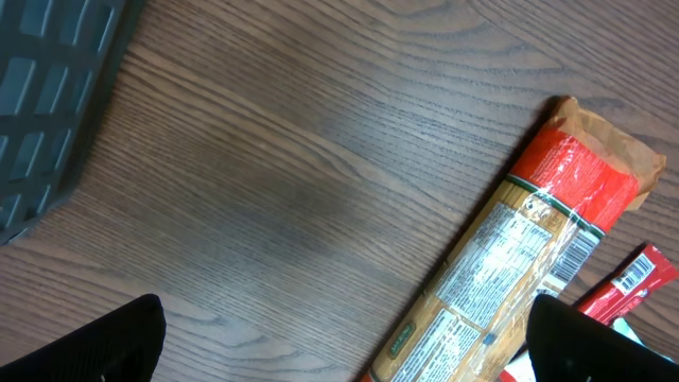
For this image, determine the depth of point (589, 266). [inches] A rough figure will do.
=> 11 in
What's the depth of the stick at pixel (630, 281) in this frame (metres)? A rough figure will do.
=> 0.26 m
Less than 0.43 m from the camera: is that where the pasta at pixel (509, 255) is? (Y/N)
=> Y
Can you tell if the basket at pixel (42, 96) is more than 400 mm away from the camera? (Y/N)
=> N
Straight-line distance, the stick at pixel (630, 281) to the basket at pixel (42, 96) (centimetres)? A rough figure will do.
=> 40 cm
